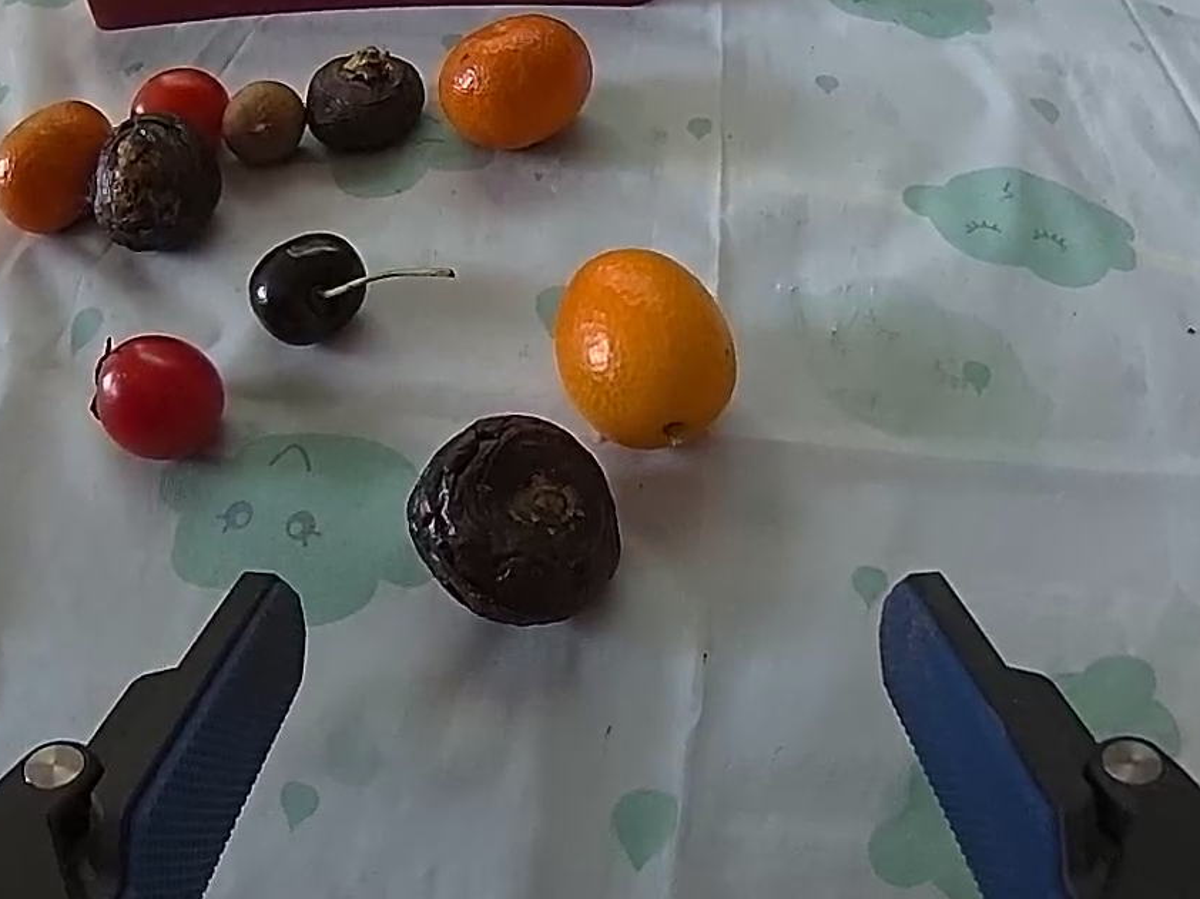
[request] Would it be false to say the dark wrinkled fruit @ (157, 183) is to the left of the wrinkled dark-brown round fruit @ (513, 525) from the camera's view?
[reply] No.
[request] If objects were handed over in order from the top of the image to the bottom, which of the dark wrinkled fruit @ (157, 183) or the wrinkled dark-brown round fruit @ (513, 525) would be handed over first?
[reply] The dark wrinkled fruit.
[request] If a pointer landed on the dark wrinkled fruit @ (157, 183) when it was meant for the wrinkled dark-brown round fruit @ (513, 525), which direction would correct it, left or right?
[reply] Right.
